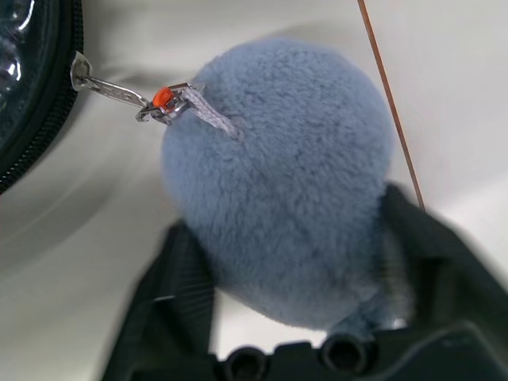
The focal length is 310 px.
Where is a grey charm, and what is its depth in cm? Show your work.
Pixel: (277, 182)
Edge pixels: (276, 39), (279, 321)
Span in pixels = √((279 - 276)² + (321 - 39)²) = 282 px
Physical span ≈ 7.8 cm
Depth = focal length · physical span / span in pixels = 310 · 7.8 / 282 = 8.6 cm
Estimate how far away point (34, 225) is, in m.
0.109
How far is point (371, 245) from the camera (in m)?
0.079
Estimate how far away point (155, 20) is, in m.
0.109
